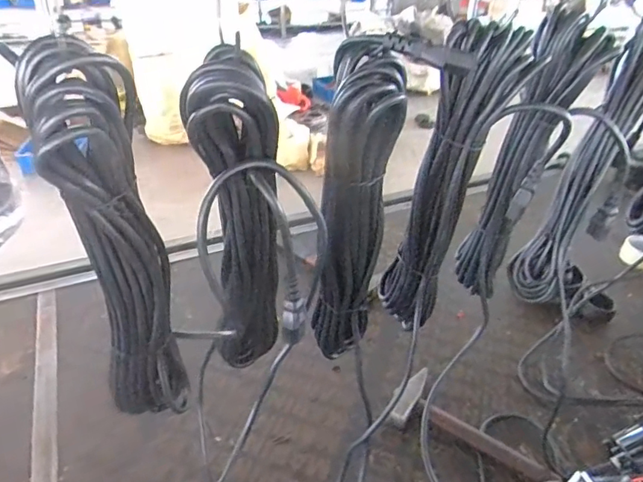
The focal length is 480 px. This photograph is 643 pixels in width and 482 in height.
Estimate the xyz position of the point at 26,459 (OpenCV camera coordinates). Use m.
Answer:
(-0.466, 0.345, 0.755)

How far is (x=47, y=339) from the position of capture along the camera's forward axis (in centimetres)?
95.3

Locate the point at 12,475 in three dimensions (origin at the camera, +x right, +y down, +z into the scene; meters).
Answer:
(-0.472, 0.359, 0.731)

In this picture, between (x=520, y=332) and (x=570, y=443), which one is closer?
(x=570, y=443)

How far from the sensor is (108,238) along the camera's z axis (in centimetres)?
37.6

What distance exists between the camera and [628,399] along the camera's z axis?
87.9cm

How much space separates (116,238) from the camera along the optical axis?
1.237 ft

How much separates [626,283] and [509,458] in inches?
23.22

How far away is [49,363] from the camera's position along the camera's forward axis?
2.976 ft

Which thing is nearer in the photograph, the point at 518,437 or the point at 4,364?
the point at 518,437

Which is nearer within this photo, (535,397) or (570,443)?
(570,443)

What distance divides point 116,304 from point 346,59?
27.9cm

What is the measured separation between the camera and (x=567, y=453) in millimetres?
771

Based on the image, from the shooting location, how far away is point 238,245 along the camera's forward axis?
0.429 m

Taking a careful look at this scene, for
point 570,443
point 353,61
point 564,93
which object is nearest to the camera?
point 353,61

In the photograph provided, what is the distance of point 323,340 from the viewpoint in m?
0.558

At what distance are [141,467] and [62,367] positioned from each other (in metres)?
0.287

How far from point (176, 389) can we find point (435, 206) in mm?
324

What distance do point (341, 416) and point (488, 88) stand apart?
0.598 meters

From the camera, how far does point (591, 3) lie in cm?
43.5

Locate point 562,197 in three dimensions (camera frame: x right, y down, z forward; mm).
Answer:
(304, -54, 604)

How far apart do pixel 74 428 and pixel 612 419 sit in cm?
91.0

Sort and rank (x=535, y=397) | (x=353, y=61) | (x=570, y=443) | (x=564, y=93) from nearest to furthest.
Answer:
(x=353, y=61) < (x=564, y=93) < (x=570, y=443) < (x=535, y=397)
